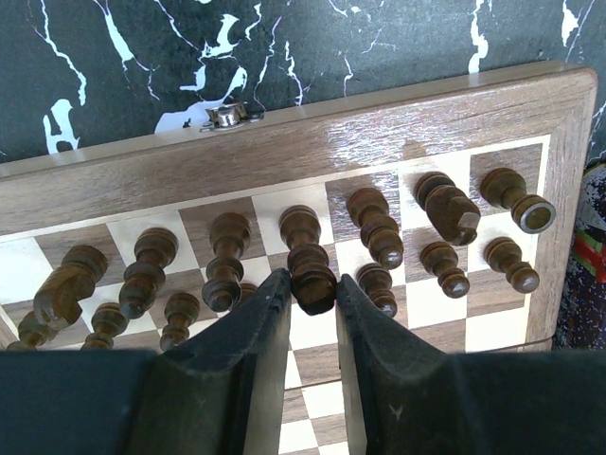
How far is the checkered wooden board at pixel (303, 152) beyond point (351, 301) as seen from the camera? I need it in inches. Roughly 2.1in.
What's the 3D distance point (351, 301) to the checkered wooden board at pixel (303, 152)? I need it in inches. Roughly 2.9in.
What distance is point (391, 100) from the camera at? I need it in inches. Roughly 6.2in.
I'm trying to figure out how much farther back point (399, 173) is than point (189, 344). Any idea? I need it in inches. Roughly 3.3in.
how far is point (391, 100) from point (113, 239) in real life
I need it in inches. Roughly 5.0in.
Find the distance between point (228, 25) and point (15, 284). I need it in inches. Roughly 5.7in.
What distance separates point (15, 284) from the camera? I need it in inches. Roughly 7.2in.
